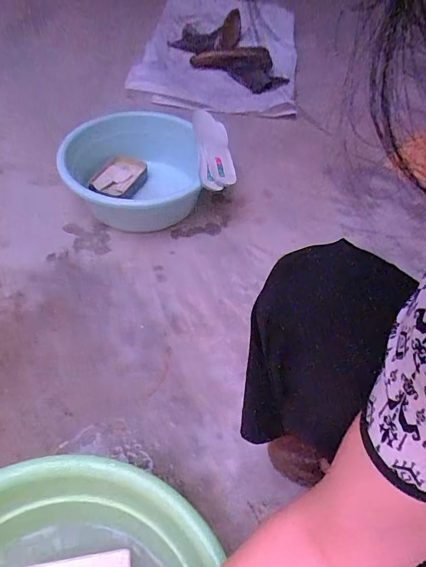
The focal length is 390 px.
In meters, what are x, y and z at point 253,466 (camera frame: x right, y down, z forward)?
(0.058, 0.263, 0.566)

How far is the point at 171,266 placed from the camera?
795mm

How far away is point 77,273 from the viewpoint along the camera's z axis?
0.77 metres

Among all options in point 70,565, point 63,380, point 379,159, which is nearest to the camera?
point 70,565

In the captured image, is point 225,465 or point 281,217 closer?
point 225,465

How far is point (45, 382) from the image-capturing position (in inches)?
24.72

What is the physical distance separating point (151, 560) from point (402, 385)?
409mm

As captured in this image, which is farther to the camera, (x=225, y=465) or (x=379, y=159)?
(x=379, y=159)

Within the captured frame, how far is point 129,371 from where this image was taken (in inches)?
25.55

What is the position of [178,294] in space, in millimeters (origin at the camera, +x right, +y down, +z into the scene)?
(-66, 20, 751)

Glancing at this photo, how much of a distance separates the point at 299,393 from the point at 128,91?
1089 millimetres

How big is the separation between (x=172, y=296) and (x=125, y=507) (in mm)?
379

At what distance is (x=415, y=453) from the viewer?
21.9 cm

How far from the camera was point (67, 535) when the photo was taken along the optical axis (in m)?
0.47

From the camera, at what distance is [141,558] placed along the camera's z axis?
0.47 metres

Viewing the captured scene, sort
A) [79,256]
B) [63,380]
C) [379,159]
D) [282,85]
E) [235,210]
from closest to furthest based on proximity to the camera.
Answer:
[63,380] → [79,256] → [235,210] → [379,159] → [282,85]

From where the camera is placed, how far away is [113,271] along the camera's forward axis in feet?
2.54

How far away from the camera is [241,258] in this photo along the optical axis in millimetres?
836

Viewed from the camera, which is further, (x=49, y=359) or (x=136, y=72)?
(x=136, y=72)

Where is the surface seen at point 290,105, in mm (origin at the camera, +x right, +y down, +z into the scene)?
(258, -596, 1319)

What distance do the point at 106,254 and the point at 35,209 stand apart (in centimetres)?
24.6

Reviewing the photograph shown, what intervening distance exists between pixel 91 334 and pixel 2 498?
305mm

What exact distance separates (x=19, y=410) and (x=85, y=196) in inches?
15.00
